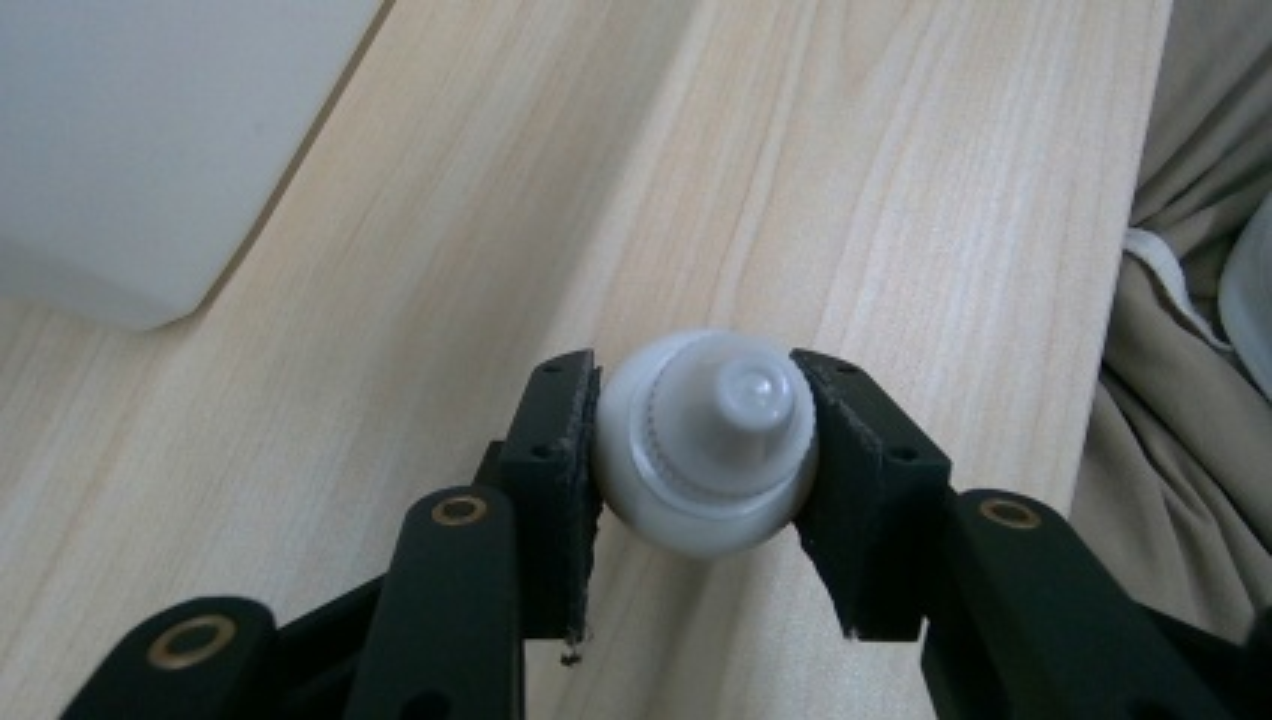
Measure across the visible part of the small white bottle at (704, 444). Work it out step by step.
True span ≈ 2.9 cm
Edges: (598, 444), (814, 444)
Apparent span = 814 - 598 = 216 px
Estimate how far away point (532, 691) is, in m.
0.127
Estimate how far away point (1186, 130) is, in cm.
26.0
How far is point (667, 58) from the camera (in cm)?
15.5
